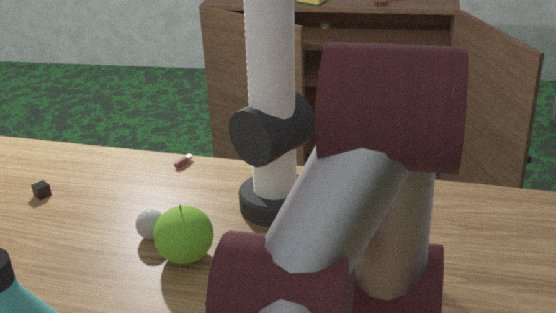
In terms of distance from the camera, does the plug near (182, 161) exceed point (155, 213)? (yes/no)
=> Yes.
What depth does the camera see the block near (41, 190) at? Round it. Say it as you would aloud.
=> One hundred six centimetres.
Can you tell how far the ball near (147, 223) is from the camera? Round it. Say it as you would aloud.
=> Ninety-three centimetres.
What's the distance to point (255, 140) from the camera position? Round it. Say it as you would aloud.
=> Ninety-one centimetres.
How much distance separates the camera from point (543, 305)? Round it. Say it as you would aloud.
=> Eighty-one centimetres.
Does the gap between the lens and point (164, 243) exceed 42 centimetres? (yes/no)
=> Yes.
